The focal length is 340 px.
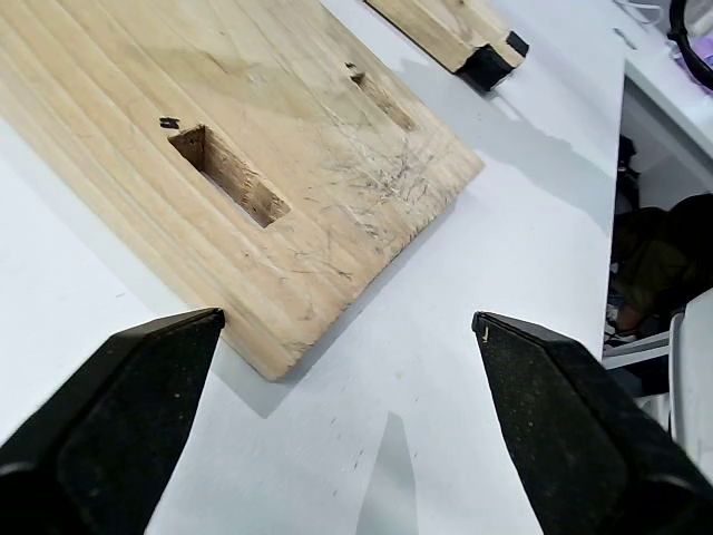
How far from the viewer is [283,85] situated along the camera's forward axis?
0.140m

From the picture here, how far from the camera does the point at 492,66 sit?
259 mm

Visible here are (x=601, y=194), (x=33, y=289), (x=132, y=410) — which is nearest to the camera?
(x=132, y=410)

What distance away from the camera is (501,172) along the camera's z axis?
234 millimetres

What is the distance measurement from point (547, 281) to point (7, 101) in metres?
0.251

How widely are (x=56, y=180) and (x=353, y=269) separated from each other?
102 mm

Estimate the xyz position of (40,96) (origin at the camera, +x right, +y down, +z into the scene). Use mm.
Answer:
(-96, -60, 101)

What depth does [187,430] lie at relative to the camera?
7.9 cm

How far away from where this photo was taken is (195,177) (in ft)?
0.356

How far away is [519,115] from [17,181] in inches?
12.79

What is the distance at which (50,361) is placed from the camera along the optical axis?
0.092 meters

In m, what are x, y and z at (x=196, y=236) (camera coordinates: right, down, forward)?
(-0.048, -0.017, 0.102)

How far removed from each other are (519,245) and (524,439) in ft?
0.518

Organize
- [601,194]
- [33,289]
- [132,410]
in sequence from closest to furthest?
[132,410] < [33,289] < [601,194]

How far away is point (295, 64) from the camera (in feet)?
0.489

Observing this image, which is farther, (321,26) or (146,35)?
(321,26)

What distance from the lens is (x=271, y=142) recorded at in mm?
124

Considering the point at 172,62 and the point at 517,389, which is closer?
the point at 517,389

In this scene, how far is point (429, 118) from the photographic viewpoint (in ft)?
0.584

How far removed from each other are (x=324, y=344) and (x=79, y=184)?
96mm

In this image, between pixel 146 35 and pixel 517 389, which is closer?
pixel 517 389

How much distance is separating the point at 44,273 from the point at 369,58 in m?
0.170

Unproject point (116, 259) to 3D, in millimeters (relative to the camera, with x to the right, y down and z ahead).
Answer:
(-77, -11, 109)
